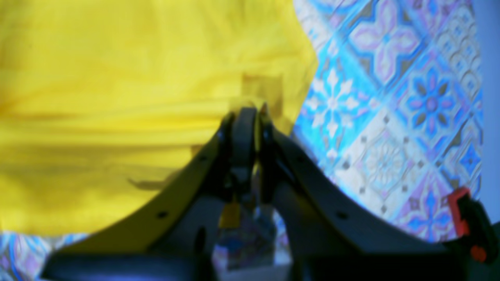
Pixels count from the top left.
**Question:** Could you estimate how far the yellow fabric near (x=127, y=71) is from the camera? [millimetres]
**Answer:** 180 millimetres

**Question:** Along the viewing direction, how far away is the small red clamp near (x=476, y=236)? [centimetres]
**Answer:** 23.6 centimetres

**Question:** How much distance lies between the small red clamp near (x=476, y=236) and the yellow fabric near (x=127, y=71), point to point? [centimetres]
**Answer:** 39.9 centimetres

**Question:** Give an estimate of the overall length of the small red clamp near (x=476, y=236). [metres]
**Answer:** 0.085 metres

